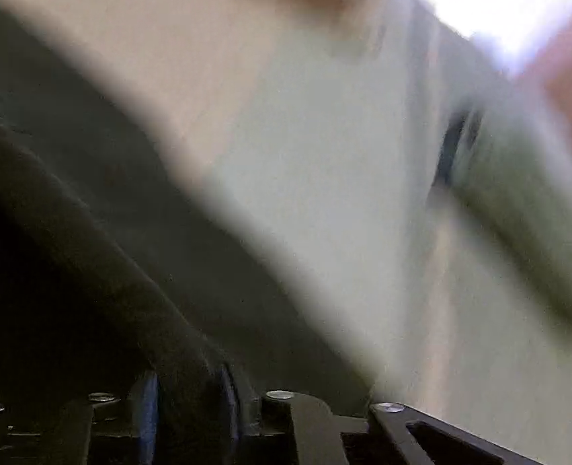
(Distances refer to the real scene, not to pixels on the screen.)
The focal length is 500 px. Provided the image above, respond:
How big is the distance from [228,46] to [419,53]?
482mm

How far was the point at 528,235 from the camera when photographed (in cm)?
62.3

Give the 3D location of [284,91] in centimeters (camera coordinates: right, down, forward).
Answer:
(0.2, -15.8, 55.6)

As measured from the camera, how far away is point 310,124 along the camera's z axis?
0.543 meters

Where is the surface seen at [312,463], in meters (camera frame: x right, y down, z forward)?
(0.005, 0.035, 0.072)

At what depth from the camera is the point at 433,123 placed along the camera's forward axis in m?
0.749

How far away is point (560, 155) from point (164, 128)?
3.235 ft

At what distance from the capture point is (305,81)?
1.956 feet

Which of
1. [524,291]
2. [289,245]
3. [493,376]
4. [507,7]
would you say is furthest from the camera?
[507,7]

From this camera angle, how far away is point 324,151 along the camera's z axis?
52.9cm

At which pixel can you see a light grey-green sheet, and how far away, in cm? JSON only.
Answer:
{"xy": [359, 191], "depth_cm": 52.3}

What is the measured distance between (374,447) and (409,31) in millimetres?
988

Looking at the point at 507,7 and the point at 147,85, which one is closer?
the point at 147,85

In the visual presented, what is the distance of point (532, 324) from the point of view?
0.590 metres

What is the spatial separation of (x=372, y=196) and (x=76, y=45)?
1.092 feet

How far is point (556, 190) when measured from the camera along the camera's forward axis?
2.378 ft

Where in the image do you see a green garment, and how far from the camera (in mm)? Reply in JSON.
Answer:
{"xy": [527, 206], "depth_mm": 637}

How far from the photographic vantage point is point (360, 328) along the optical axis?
0.407 m

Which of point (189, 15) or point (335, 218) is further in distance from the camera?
point (189, 15)
